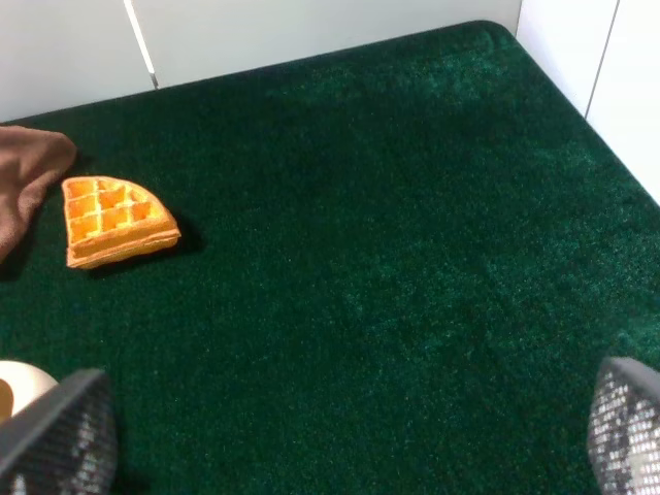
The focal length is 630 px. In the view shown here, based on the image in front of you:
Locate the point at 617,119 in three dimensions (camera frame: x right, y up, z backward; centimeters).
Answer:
(25.3, 11.5, -56.4)

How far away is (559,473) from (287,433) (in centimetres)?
16.5

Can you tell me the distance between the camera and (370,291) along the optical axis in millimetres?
467

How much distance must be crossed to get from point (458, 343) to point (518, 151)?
8.72 inches

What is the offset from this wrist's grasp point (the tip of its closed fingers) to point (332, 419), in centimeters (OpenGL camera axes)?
(-0.2, -7.9, -28.0)

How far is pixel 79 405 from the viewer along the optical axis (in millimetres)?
102

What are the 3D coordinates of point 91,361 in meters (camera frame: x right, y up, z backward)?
(-0.166, -0.078, -0.436)

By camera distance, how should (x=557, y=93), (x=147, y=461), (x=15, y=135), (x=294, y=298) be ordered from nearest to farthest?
1. (x=147, y=461)
2. (x=294, y=298)
3. (x=15, y=135)
4. (x=557, y=93)

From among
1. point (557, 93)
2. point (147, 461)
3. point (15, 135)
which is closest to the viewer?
point (147, 461)

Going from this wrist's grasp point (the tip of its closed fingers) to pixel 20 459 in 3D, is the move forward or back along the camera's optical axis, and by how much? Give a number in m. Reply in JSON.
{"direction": "back", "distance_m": 0.037}

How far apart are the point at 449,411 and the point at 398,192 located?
0.679ft

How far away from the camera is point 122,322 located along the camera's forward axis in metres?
0.458

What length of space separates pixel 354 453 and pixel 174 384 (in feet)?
0.420

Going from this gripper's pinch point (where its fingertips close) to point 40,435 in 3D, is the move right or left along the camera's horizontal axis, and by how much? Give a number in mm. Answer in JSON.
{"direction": "left", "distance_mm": 43}

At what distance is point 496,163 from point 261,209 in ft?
0.698

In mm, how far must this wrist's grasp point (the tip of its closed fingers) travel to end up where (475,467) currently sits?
289

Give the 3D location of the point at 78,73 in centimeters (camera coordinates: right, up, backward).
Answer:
(-25.9, 17.8, -64.8)

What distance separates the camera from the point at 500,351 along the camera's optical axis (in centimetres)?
43.0

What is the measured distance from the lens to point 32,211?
542mm

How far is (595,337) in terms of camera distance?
438mm

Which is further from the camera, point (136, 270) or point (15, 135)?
point (15, 135)

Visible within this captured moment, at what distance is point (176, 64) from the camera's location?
67.0 cm

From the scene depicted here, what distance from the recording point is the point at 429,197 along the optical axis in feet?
1.757

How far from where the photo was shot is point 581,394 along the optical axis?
410 millimetres

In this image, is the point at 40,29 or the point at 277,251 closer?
the point at 277,251

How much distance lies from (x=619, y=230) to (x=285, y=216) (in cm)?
26.8

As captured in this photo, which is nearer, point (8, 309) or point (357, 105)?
point (8, 309)
